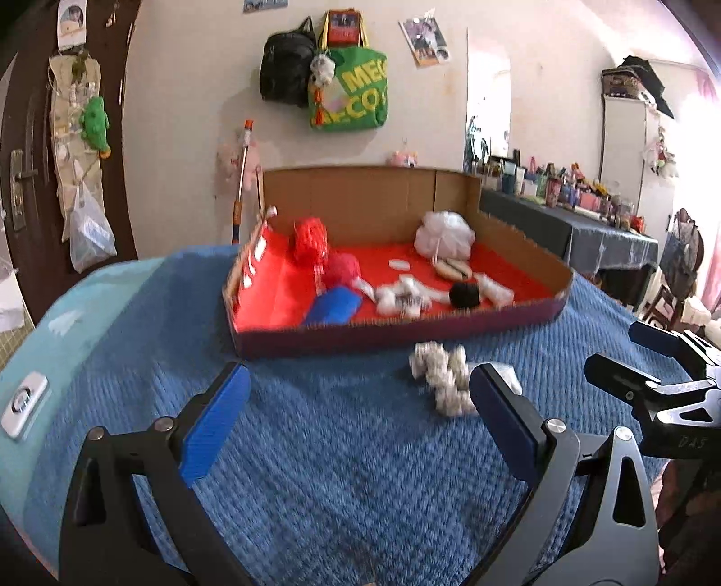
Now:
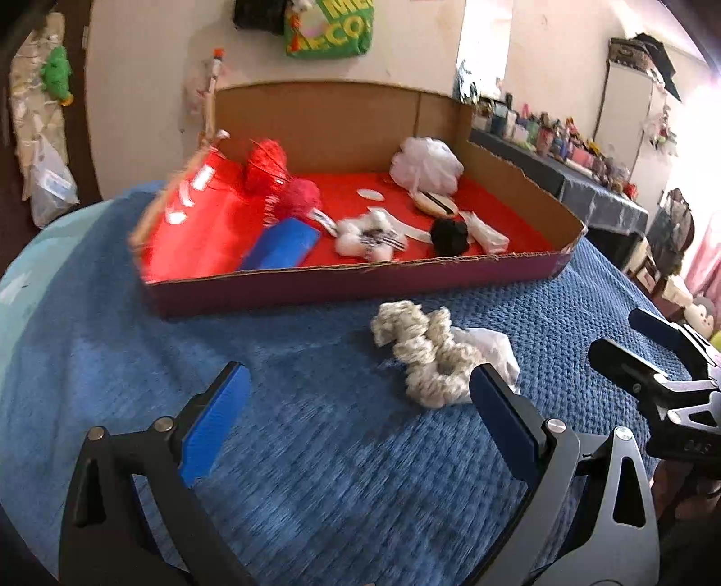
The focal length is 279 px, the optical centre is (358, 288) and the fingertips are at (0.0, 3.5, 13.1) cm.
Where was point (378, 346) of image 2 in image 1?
[414, 378]
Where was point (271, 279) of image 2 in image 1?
[333, 330]
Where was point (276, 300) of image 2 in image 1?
[336, 347]
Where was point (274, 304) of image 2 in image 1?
[333, 350]
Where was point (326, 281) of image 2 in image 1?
[374, 332]
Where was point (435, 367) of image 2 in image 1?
[455, 388]
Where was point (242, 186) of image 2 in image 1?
[292, 258]
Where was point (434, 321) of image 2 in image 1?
[453, 355]
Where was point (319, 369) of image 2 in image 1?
[371, 395]
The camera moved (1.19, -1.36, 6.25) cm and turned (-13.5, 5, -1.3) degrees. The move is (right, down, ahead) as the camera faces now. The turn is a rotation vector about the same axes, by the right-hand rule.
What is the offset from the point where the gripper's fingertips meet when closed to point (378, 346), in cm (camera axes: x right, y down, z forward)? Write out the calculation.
Same point in image 1: (414, 378)
Lens distortion: too large to triangulate
Depth by eye ≈ 16.2 cm
Right of the camera = (x − centre x) × depth / focal length = (378 − 358) × 16.2 / 279 = 1.2 cm
Down from the camera = (y − centre y) × depth / focal length = (346 − 288) × 16.2 / 279 = 3.4 cm
Offset = (right, down, depth) − fingertips = (1.2, 3.4, 16.2) − (0.0, 3.5, 13.1) = (1.2, -0.1, 3.1) cm
Would closing now pinch that exact spot? no
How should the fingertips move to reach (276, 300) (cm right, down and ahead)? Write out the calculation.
Same point in image 1: (336, 347)
Lens distortion: too large to triangulate
Depth by eye ≈ 16.5 cm
Right of the camera ≈ -5.0 cm
Down from the camera ≈ 0.7 cm
Offset = (right, down, depth) − fingertips = (-5.0, 0.7, 16.5) − (0.0, 3.5, 13.1) = (-5.0, -2.8, 3.4) cm
Would closing now pinch that exact spot? no
